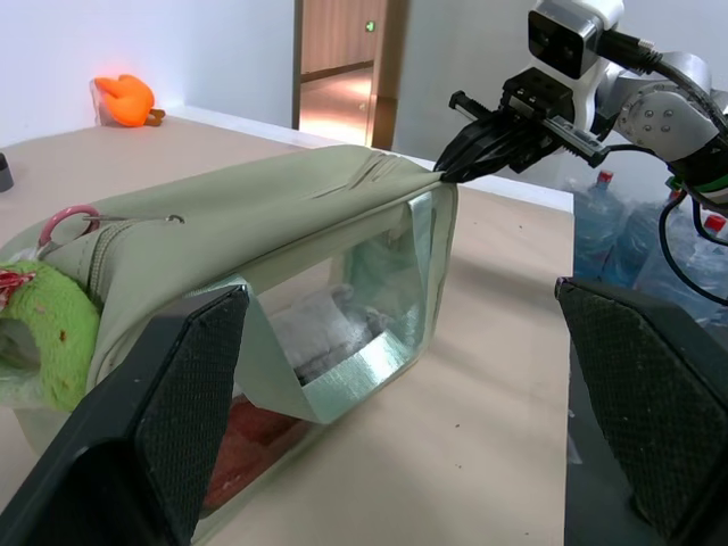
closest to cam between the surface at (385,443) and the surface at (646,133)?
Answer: The surface at (385,443).
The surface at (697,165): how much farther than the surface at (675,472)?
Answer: Roughly 26.2 cm.
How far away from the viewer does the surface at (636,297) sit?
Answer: Roughly 7.9 cm.
